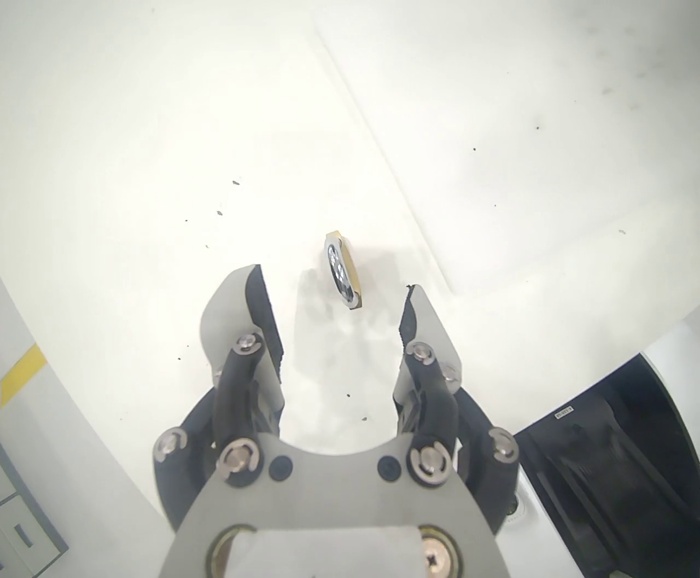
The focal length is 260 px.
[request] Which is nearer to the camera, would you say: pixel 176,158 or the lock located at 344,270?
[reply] Out of pixel 176,158 and the lock located at 344,270, closest to the camera is the lock located at 344,270.
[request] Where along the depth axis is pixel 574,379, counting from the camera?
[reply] The estimated depth of pixel 574,379 from the camera is 6.8in.
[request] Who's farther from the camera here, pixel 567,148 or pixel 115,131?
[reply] Depth comparison of pixel 567,148 and pixel 115,131: the farther is pixel 115,131.
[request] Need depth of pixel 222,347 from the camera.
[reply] From the viewpoint of this photo, pixel 222,347 is 3.6in away.
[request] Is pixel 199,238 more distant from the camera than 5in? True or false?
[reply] True
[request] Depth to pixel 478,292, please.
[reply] The range from the camera to pixel 478,292 is 6.7in.
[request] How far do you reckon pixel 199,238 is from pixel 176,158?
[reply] The Euclidean distance from pixel 199,238 to pixel 176,158 measures 2.3in.
